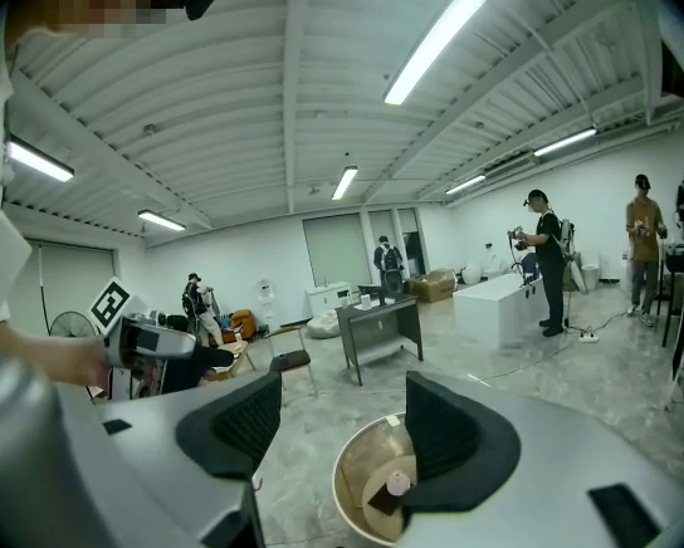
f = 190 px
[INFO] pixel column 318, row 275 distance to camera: 497.4 cm
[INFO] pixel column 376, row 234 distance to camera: 550.6 cm
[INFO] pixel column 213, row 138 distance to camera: 168.0 cm
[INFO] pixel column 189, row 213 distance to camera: 300.5 cm
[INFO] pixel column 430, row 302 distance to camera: 432.3 cm
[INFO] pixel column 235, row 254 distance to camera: 439.4 cm
